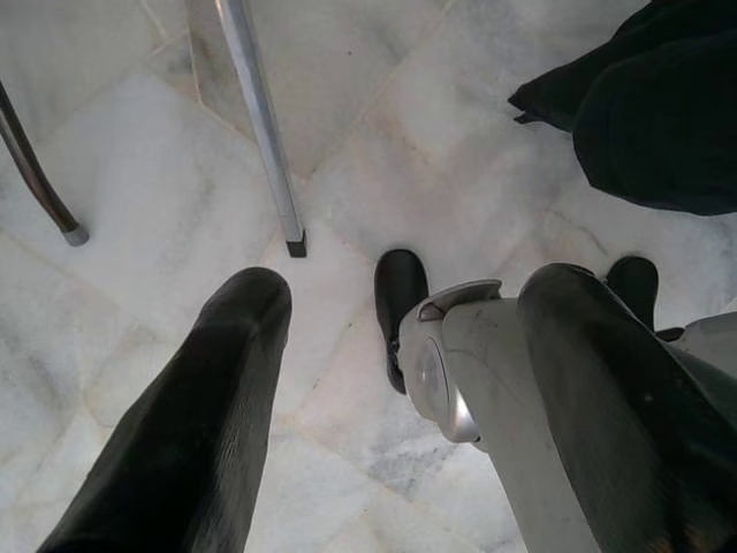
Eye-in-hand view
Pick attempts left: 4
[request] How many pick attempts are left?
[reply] 4 attempts
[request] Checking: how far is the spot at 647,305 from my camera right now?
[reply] 0.621 metres.
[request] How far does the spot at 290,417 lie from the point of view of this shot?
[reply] 0.642 metres.
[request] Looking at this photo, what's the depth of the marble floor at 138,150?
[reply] 0.596 metres.
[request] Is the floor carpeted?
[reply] No, the floor is hard stone.
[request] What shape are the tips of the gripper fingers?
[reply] The gripper fingertips are rounded.
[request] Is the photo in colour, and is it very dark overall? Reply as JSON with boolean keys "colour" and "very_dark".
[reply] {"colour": true, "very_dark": false}
